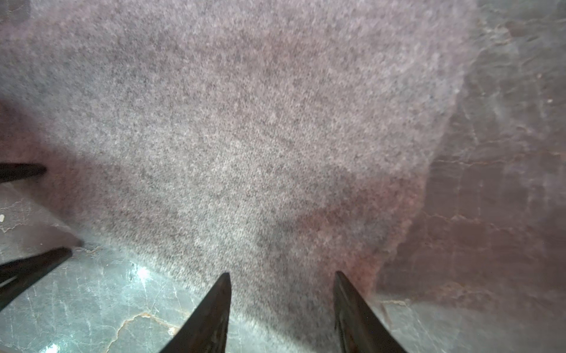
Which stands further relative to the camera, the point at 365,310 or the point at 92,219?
the point at 92,219

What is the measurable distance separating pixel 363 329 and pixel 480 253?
0.110m

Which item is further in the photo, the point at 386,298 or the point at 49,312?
the point at 49,312

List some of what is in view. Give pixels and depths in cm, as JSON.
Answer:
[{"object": "scarf", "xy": [260, 137], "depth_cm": 11.7}]

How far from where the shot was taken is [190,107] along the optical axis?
0.125 m

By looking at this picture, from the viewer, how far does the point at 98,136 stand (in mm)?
137

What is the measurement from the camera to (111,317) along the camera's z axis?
6.55 inches

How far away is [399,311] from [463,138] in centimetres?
10.9

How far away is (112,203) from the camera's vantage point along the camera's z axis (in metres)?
0.139

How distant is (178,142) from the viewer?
0.123 meters

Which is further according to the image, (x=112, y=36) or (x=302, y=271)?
(x=112, y=36)

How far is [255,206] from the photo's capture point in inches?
4.62

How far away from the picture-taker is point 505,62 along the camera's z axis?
0.116 metres

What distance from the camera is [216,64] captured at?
0.123 m

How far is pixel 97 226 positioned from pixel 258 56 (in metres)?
0.160

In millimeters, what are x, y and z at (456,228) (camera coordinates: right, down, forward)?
(108, 31, 121)

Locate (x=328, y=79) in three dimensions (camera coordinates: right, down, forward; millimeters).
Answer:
(28, -50, 113)

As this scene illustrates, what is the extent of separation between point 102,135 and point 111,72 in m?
0.041
